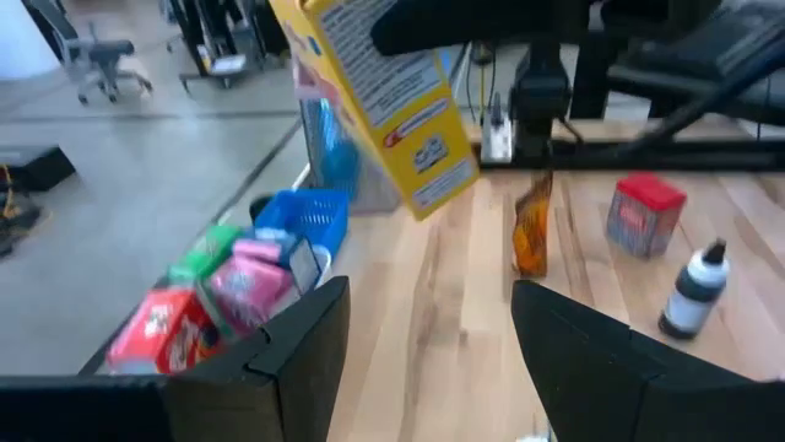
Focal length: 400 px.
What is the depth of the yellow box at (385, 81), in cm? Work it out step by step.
True span ≈ 4.7 cm
Endpoints: (338, 116), (426, 51)
Span in the image = √((426 − 338)² + (116 − 51)²) = 109 px
Depth = focal length × true span / span in the image = 400 × 4.7 / 109 = 17.2 cm
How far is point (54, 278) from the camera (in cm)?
192.0
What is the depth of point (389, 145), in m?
0.18
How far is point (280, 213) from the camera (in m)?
0.58
